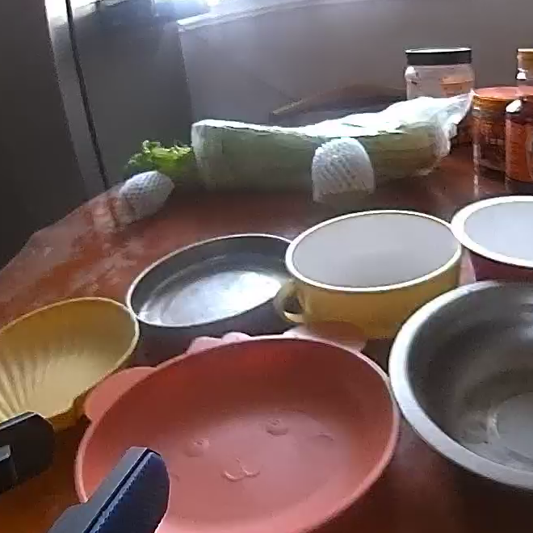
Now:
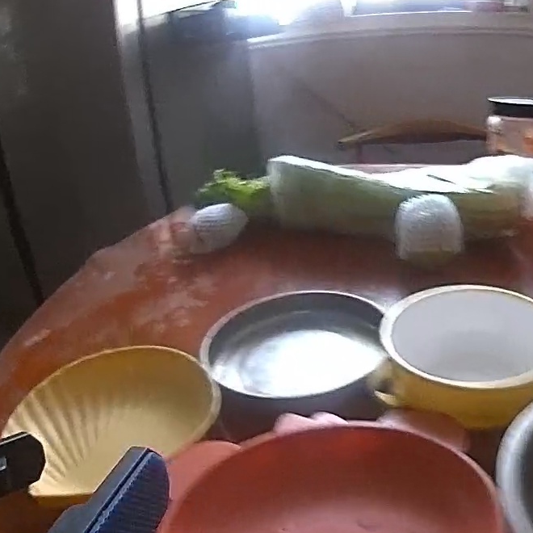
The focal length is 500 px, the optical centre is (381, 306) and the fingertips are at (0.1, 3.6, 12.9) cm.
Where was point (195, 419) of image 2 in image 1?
[119, 354]
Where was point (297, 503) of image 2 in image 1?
[208, 417]
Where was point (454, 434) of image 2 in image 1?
[353, 339]
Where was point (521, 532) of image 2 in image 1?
[407, 411]
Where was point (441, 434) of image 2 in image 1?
[340, 339]
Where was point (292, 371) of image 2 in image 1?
[210, 304]
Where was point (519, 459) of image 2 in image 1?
[413, 352]
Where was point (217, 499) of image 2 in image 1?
[133, 418]
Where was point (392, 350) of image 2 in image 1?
[294, 270]
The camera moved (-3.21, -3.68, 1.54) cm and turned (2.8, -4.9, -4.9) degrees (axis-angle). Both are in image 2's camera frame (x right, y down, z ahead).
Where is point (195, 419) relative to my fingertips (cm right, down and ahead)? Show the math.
Same point in image 1: (119, 354)
Lens distortion: too large to triangulate
Depth ≈ 28.3 cm
Right of the camera ≈ -11.3 cm
Down from the camera ≈ 6.9 cm
From the fingertips = (right, down, depth) − fingertips = (-11.3, 6.9, 28.3) − (0.1, 3.6, 12.9) = (-11.4, 3.3, 15.4) cm
Is that point where the fingertips would close? no
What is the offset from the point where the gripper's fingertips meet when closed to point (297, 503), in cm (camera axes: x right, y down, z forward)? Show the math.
Same point in image 1: (208, 417)
Lens distortion: too large to triangulate
Depth ≈ 23.9 cm
Right of the camera ≈ -4.3 cm
Down from the camera ≈ 10.1 cm
From the fingertips = (right, down, depth) − fingertips = (-4.3, 10.1, 23.9) − (0.1, 3.6, 12.9) = (-4.4, 6.5, 11.0) cm
Is that point where the fingertips would close? no
